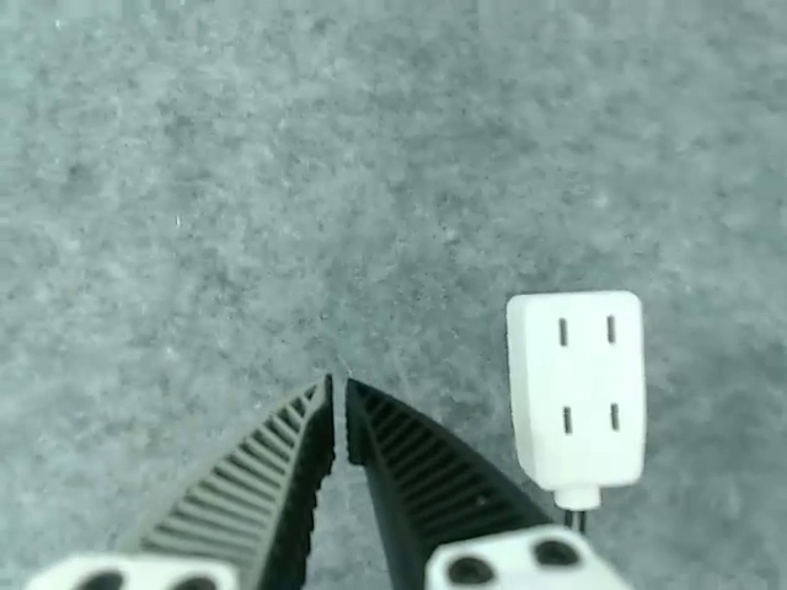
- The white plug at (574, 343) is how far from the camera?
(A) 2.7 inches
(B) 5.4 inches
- (B)
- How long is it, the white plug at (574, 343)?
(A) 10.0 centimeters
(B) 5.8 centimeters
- (B)
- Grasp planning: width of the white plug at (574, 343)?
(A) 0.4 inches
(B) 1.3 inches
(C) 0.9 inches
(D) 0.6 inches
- (B)
